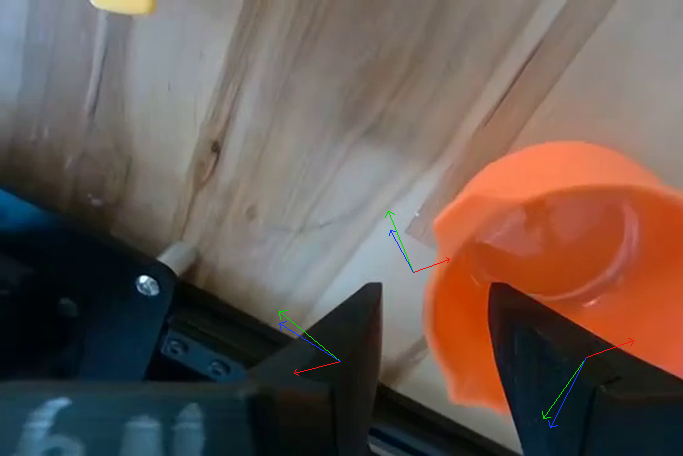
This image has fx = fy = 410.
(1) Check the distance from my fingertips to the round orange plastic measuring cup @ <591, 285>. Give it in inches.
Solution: 3.1 in
